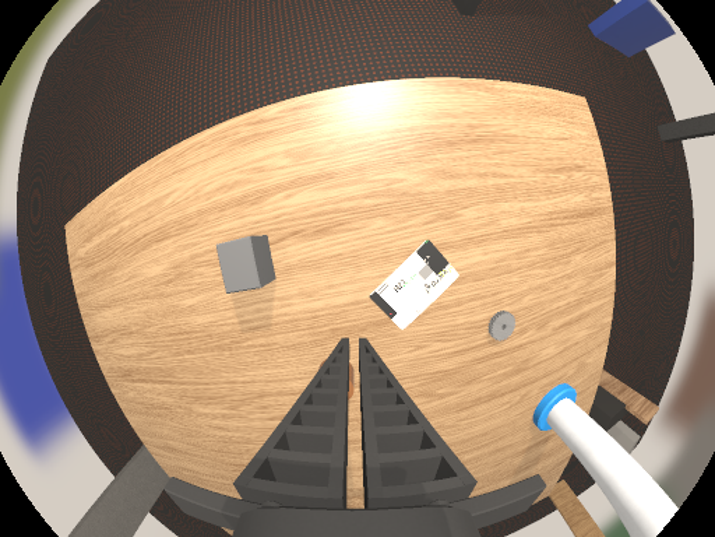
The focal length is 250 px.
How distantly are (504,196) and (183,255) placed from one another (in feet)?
1.254

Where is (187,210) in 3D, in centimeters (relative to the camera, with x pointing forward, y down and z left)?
(24.2, -6.8, 20.0)

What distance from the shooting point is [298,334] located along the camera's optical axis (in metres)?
0.264

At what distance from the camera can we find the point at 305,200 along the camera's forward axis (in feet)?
0.797

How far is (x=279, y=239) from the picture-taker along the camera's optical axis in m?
0.248

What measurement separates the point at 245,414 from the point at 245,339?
4.89 inches

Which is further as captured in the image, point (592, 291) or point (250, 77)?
point (250, 77)

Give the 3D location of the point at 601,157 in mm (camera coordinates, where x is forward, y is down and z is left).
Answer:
(230, -175, -384)

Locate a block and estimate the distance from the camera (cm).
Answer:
(246,263), 20.4 cm

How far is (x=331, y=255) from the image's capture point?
0.824 feet

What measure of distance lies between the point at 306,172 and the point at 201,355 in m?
0.262

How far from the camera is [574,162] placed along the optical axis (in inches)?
9.19

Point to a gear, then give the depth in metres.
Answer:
(502,325), 0.255 metres

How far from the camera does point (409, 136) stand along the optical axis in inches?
9.18

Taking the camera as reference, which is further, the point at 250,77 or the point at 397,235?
the point at 250,77

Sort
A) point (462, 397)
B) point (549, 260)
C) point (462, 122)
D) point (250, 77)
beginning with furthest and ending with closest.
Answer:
point (250, 77)
point (462, 397)
point (549, 260)
point (462, 122)

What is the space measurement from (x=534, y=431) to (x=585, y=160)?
0.453m

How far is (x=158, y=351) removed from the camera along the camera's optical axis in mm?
269

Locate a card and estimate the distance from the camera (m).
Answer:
[414,284], 0.255 m

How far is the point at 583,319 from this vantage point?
0.877 ft
